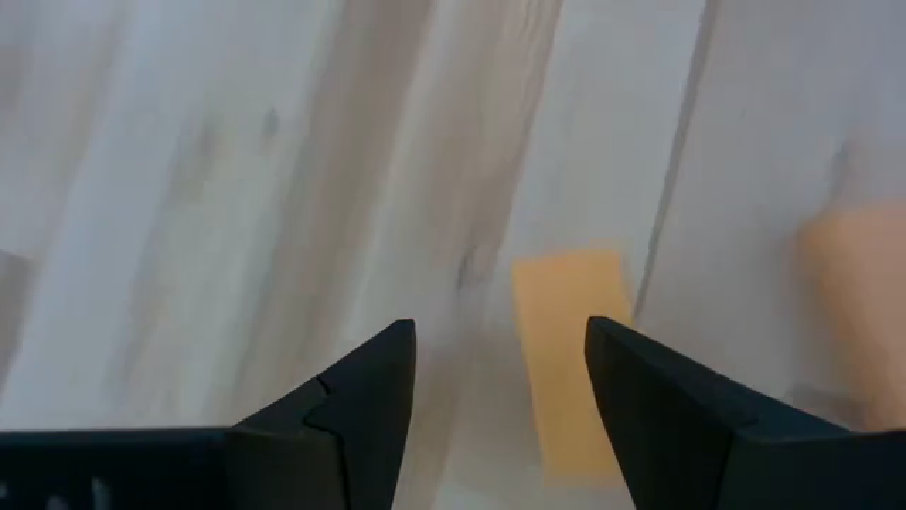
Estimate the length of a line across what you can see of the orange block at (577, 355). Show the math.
Real size ≈ 6.9 cm
Edge pixels: (567, 251), (590, 482)
Size in pixels = √((590 − 567)² + (482 − 251)²) = 232 px
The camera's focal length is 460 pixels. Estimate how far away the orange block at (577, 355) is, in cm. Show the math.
Depth = focal length × real size / size in pixels = 460 × 6.9 / 232 = 13.7 cm
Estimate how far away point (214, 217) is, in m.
0.17
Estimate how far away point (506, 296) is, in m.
0.15
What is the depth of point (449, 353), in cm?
14.8
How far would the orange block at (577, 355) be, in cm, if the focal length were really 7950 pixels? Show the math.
Depth = focal length × real size / size in pixels = 7950 × 6.9 / 232 = 236.4 cm
